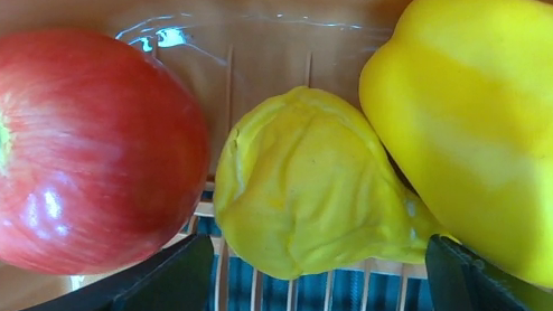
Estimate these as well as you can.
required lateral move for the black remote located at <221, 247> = not found
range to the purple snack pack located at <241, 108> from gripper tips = not visible
